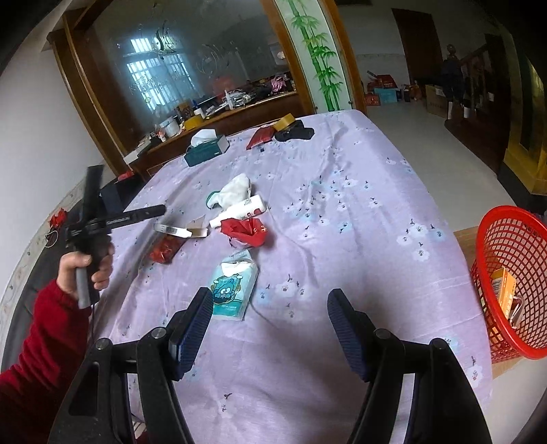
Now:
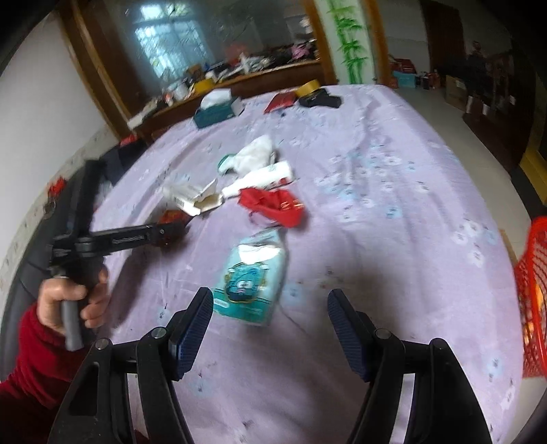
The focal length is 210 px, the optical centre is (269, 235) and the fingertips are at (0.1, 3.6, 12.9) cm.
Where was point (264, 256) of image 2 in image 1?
[239, 269]
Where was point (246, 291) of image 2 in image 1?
[226, 295]
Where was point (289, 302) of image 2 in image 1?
[259, 302]
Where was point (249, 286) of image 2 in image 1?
[228, 291]
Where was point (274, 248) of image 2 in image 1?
[247, 263]
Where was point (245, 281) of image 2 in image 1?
[226, 288]
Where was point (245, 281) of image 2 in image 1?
[226, 289]
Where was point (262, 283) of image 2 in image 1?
[237, 288]
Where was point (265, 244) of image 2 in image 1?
[240, 261]
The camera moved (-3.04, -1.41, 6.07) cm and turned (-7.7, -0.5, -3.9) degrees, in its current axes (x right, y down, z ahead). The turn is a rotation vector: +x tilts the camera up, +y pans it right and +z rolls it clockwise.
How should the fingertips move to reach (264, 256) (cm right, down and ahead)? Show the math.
In image 1: (239, 269)
Lens distortion: small
With the camera's turn undone = (239, 269) rotated by (7.7, 0.5, 3.9) degrees = (240, 238)
Disparity in x = 240 - 264 = -24 px
Pixels from centre = 240 - 269 = -29 px
Depth = (focal length * move right - pixels from centre * move ahead) / disparity = (210 * (-3.04) - (-29) * 6.07) / (-24) = (-638.4 - (-176.03)) / (-24) = -462.37 / (-24) = 19.3 cm
Right of the camera = (x - centre x) * depth / focal length = (264 - 269) * 19.3 / 210 = -0.5 cm
Down from the camera = (y - centre y) * depth / focal length = (256 - 235) * 19.3 / 210 = 1.9 cm
From the fingertips = (right, down, depth) - fingertips = (-0.5, 1.9, 19.3) - (0.1, 3.6, 12.9) = (-0.6, -1.7, 6.4) cm
Between the fingers? no
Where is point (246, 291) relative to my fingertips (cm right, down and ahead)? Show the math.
In image 1: (226, 295)
Lens distortion: small
With the camera's turn undone = (226, 295) rotated by (7.7, 0.5, 3.9) degrees = (226, 262)
Disparity in y = 262 - 291 = -29 px
Pixels from centre = 262 - 235 = 27 px
Depth = (focal length * move down - pixels from centre * move ahead) / disparity = (210 * (-1.41) - 27 * 6.07) / (-29) = (-296.1 - 163.89) / (-29) = -459.99 / (-29) = 15.9 cm
Right of the camera = (x - centre x) * depth / focal length = (246 - 269) * 15.9 / 210 = -1.7 cm
Down from the camera = (y - centre y) * depth / focal length = (291 - 235) * 15.9 / 210 = 4.2 cm
From the fingertips = (right, down, depth) - fingertips = (-1.7, 4.2, 15.9) - (0.1, 3.6, 12.9) = (-1.8, 0.6, 3.0) cm
Between the fingers? no
